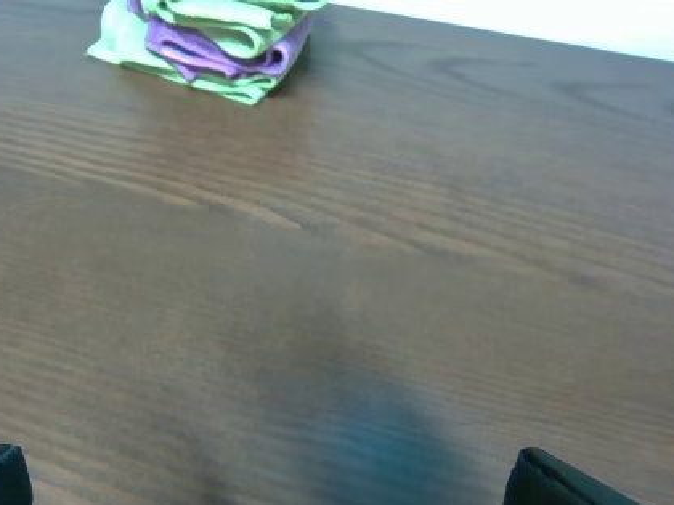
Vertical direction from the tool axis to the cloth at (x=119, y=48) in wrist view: Up
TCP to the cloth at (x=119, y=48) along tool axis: 38.9cm
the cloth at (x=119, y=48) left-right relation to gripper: Left
